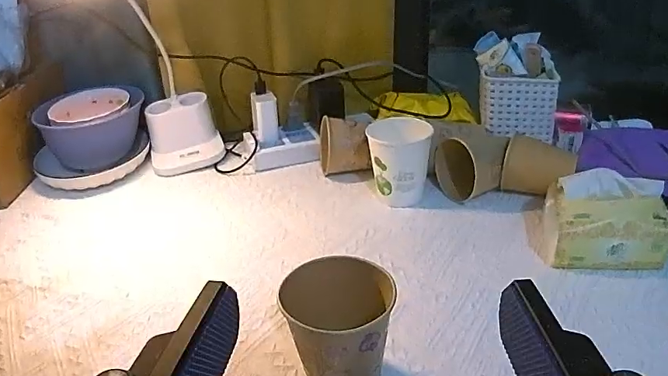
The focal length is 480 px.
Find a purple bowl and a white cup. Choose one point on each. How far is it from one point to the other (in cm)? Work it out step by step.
Purple bowl: at (92, 144), depth: about 52.8 cm
White cup: at (398, 141), depth: about 51.5 cm
Difference in the image plane: about 37.8 cm
Depth difference = 52.8 - 51.5 = 1.3 cm
Straight-line distance = sqrt(difference in the image plane^2 + depth difference^2) = sqrt(37.8^2 + 1.3^2) = 37.8 cm
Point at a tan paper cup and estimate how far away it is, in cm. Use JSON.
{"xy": [338, 302], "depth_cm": 31.8}
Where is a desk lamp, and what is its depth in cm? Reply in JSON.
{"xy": [187, 141], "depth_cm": 61.9}
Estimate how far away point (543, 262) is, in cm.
42.2
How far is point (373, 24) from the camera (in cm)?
61.0
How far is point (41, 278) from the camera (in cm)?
38.5
